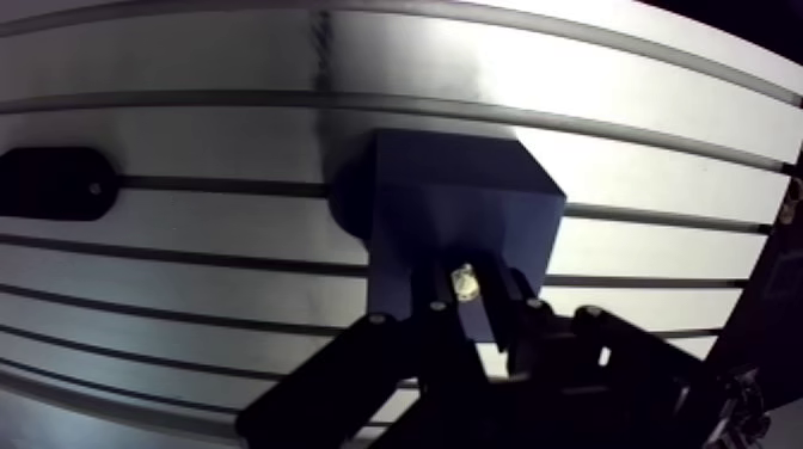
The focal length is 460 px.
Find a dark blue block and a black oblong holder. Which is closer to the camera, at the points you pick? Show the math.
Dark blue block: at (466, 195), depth ~ 16.8 cm
Black oblong holder: at (60, 182), depth ~ 22.3 cm
Compare the depths: 16.8 < 22.3
Answer: dark blue block
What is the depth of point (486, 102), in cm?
21.8
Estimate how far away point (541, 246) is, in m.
0.178
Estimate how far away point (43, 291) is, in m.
0.284
